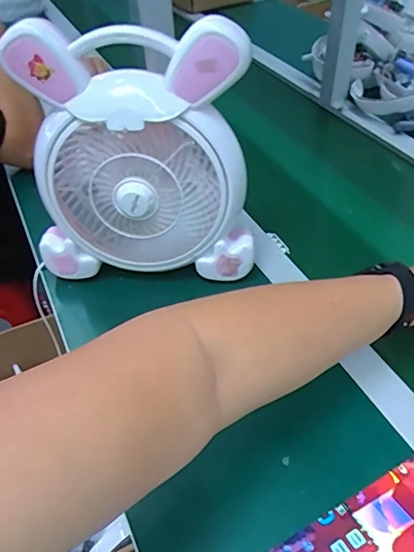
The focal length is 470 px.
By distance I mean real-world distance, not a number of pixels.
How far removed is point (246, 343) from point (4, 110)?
21.56 inches

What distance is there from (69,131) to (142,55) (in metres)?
0.276

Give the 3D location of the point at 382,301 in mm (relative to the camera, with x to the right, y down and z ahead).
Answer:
(143, 21, 380)

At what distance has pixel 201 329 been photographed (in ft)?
1.000

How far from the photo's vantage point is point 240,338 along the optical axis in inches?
12.40

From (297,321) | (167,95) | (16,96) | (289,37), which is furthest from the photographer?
(289,37)

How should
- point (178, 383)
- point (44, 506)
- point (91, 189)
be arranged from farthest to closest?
point (91, 189) > point (178, 383) > point (44, 506)

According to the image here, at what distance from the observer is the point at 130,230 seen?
522 mm

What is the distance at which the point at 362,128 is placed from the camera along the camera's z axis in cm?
84.4

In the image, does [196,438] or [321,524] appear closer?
[196,438]

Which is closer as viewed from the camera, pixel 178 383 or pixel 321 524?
pixel 178 383

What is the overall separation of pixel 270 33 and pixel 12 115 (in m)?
0.958

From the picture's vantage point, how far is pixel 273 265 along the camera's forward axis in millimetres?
564

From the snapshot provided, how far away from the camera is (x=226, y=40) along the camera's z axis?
399 millimetres

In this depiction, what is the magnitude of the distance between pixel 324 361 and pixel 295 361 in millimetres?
38

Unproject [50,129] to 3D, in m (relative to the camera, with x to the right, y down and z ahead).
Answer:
(-0.151, -0.141, 0.455)

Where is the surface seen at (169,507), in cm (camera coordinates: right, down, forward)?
(-3.2, 19.9, 40.1)

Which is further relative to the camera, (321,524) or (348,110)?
(348,110)

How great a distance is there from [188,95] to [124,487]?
334 millimetres

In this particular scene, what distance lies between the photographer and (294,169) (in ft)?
3.029

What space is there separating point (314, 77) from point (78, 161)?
642 millimetres

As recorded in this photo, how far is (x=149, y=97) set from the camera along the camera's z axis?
0.439m

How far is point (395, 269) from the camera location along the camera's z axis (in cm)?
41.1
